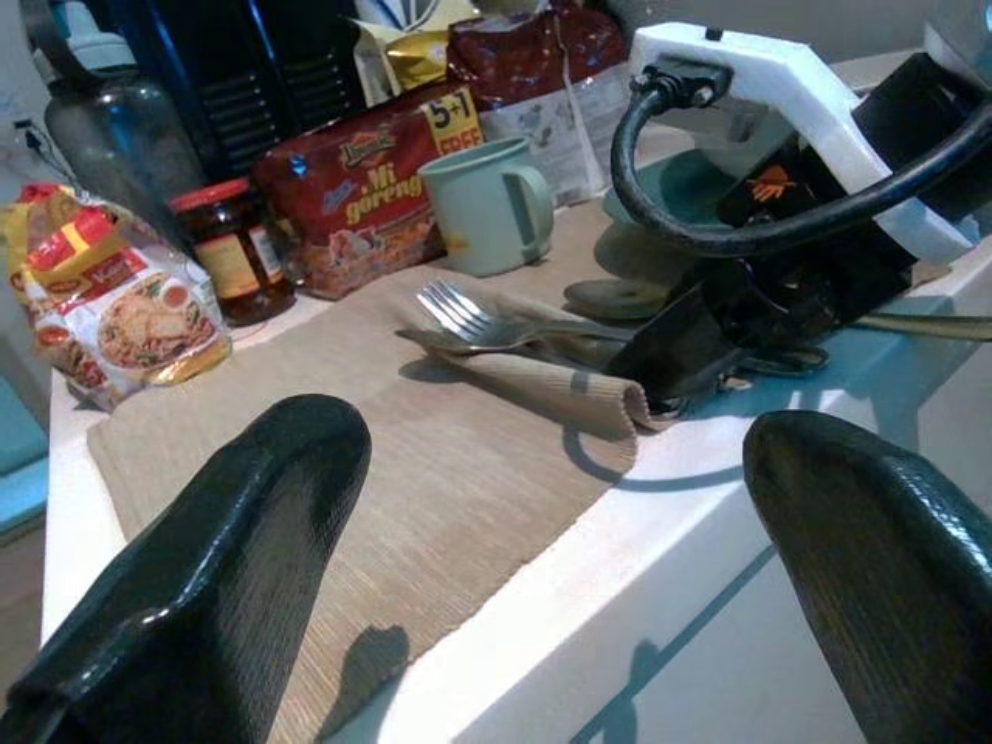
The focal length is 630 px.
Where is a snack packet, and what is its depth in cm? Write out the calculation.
Position in the image: (121, 309)
Opposite edges: (74, 195), (150, 383)
Size in the image = sqrt((150 - 74)^2 + (383 - 195)^2) = 203 px
Physical size: about 12.4 cm
Distance from the camera = focal length * physical size / size in the image = 630 * 12.4 / 203 = 38.5 cm
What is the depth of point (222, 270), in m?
0.482
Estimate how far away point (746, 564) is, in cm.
20.7
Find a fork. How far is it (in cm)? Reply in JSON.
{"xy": [453, 309], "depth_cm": 33.6}
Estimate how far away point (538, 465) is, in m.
0.228
